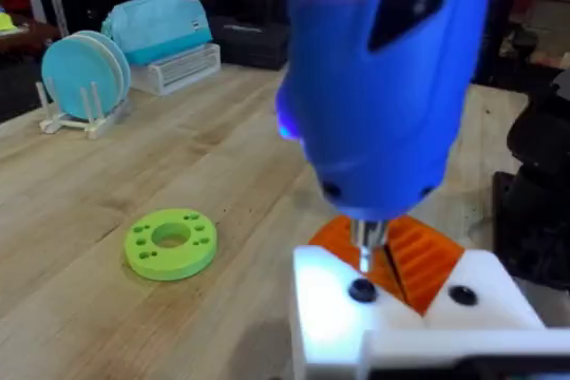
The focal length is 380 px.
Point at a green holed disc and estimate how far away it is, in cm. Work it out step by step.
Location: (171, 238)
Edge pixels: (125, 244), (216, 244)
Size in the image = 216 - 125 = 91 px
Real size ~ 8.9 cm
Distance = focal length * real size / size in the image = 380 * 8.9 / 91 = 37.2 cm
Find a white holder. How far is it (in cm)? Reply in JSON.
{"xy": [56, 120], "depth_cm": 58.6}
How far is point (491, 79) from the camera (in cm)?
149.5
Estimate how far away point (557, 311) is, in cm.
36.4
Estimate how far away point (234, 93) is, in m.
0.74
